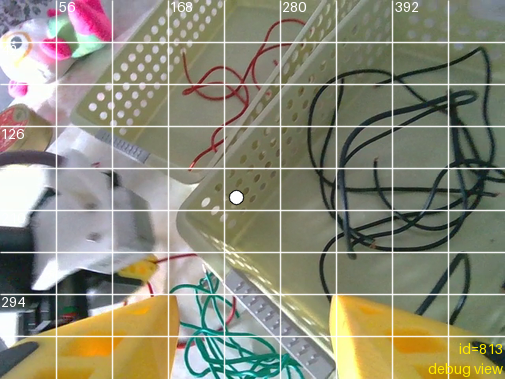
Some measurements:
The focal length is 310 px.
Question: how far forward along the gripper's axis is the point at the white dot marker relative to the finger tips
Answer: 17 cm

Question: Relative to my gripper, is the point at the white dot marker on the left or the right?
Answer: left

